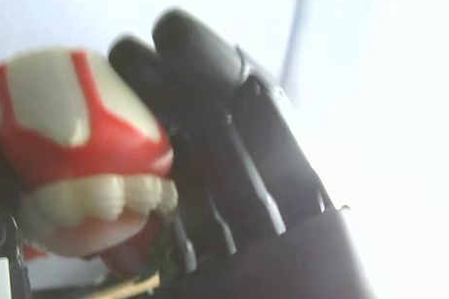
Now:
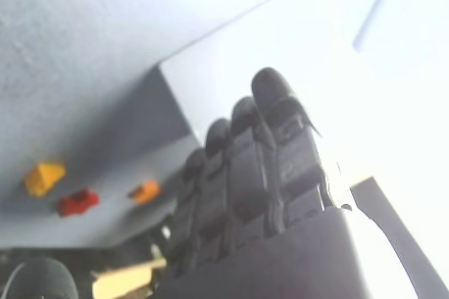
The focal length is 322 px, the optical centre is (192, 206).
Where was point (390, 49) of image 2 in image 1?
[310, 77]
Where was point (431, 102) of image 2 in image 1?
[354, 121]
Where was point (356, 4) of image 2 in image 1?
[269, 42]
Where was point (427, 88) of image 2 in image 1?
[348, 109]
